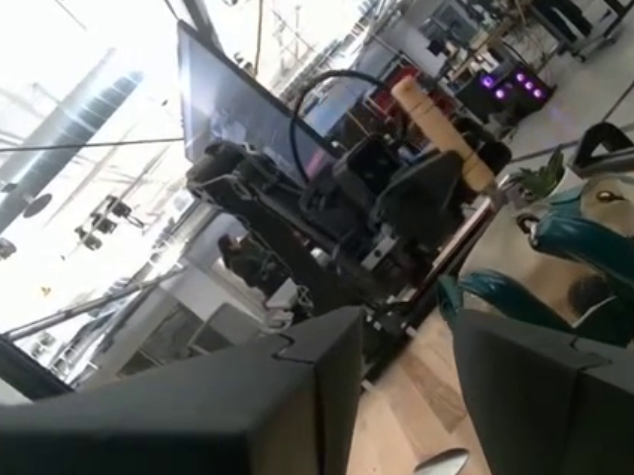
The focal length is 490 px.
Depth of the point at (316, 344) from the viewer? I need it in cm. Its depth is about 7 centimeters.
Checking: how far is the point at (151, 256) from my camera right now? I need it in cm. About 459 centimeters.
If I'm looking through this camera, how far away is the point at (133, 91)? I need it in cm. 396 centimeters or so.
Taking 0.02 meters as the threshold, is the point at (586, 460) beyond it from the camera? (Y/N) Y
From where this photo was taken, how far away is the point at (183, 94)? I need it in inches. I'd say 51 inches.
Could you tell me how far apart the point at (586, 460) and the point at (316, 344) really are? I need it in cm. They're about 4 centimeters apart.
